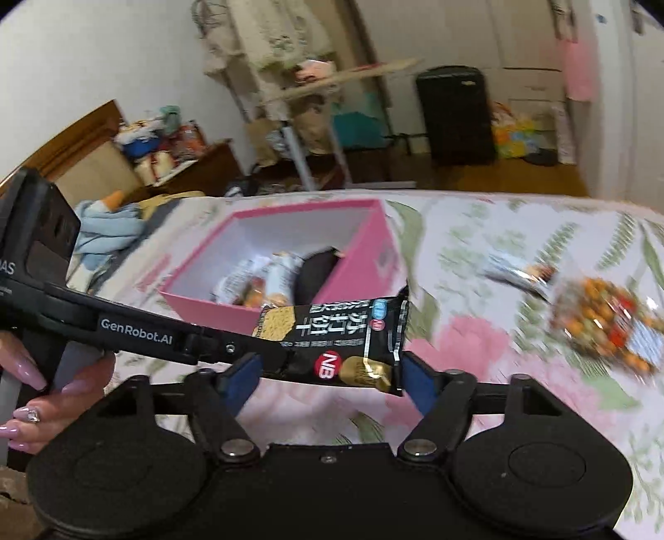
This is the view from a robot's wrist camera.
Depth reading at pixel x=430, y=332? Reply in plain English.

I'd estimate 33.4 centimeters.

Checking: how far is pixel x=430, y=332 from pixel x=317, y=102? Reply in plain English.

Roughly 145.3 centimeters.

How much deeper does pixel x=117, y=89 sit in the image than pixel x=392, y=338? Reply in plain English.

Around 95.4 centimeters deeper.

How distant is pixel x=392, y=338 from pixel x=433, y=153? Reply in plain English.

roughly 161.9 centimeters

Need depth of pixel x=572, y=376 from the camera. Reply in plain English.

22.8 centimeters from the camera.

